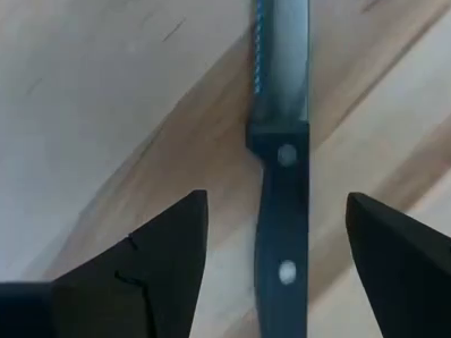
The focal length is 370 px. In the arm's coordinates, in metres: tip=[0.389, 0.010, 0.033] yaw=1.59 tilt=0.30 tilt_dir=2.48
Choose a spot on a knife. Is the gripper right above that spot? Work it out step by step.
Knife: at (278, 128)
Where the gripper would land: (266, 202)
Error right in the picture: about 0.003 m
Error up in the picture: about 0.024 m
Picture right, in the arm's axes = (cos(yaw), sin(yaw)) = (cos(1.59), sin(1.59)) = (-0.019, 1.000)
Picture up, in the arm's axes = (-sin(yaw), cos(yaw)) = (-1.000, -0.019)
Move = error right * picture right + error up * picture up = 0.003 * (-0.019, 1.000) + 0.024 * (-1.000, -0.019) = (-0.024, 0.003) m
Goal = tip + move = (0.389, 0.010) + (-0.024, 0.003) = (0.365, 0.013) m
Length of the move = sqrt((-0.024)^2 + 0.003^2) = 0.024 m
Lined up (within 0.02 m)? 0.024 >= 0.02, so no
